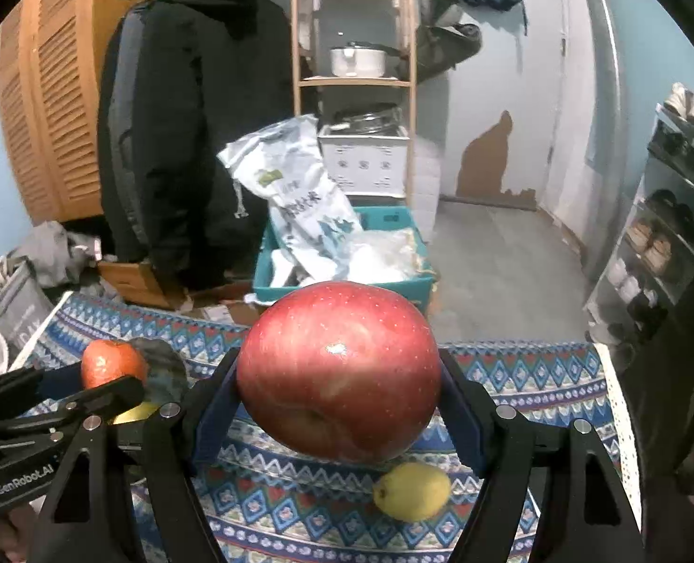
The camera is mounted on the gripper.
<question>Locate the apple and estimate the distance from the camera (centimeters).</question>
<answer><339, 369>, 8.0 centimetres</answer>
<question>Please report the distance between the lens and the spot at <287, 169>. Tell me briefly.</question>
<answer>Estimated at 56.0 centimetres.</answer>
